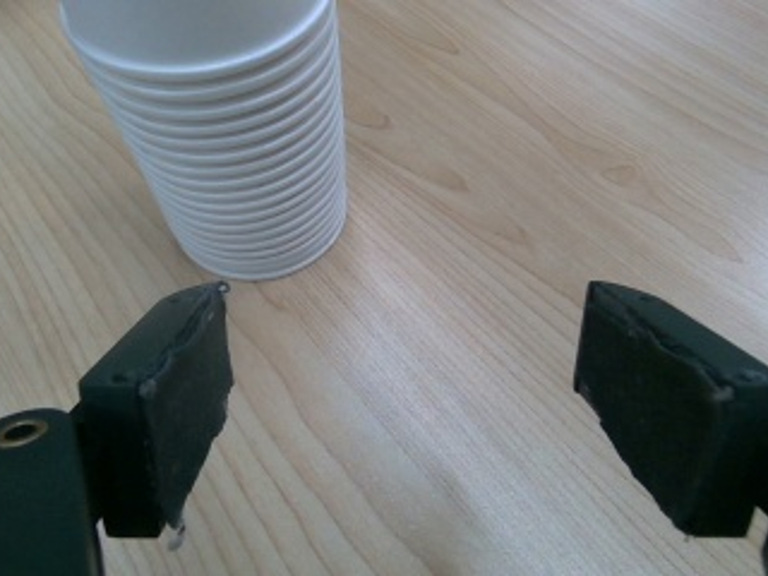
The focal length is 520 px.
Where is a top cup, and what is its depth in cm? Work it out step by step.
Pixel: (154, 39)
Edges: (73, 39), (298, 39)
Size in pixels = 298 - 73 = 225 px
True size ≈ 5.4 cm
Depth = focal length · true size / size in pixels = 520 · 5.4 / 225 = 12.5 cm
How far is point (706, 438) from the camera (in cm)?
6.8
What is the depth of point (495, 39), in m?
0.28
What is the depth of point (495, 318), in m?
0.19
